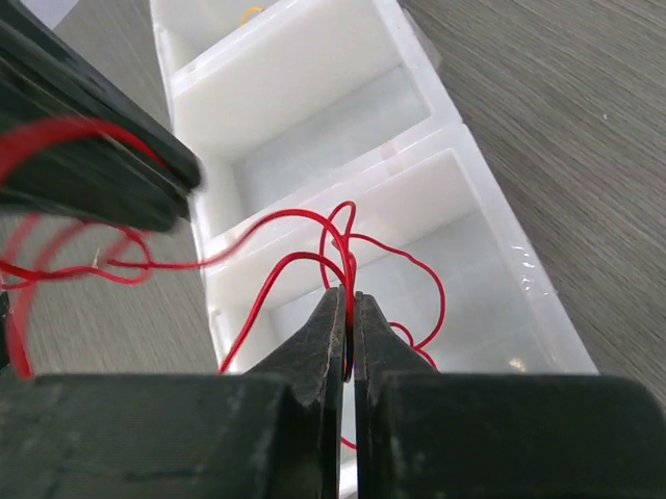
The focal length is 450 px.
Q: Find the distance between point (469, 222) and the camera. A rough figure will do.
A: ~0.25m
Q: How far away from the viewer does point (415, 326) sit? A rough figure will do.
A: ~0.25m
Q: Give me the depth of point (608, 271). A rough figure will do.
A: ~0.22m
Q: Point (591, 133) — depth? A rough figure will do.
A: ~0.24m
